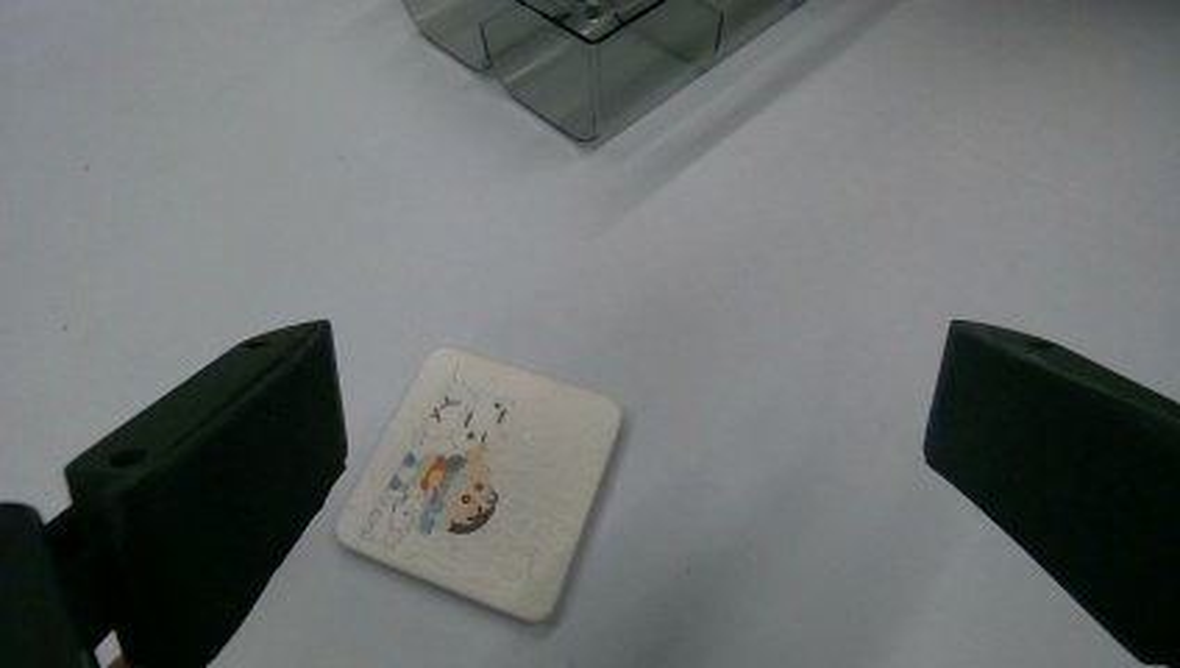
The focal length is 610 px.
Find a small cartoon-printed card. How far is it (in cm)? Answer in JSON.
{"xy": [466, 513], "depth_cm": 14.7}
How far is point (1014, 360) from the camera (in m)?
0.076
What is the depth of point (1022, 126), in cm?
20.7
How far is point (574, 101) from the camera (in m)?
0.194
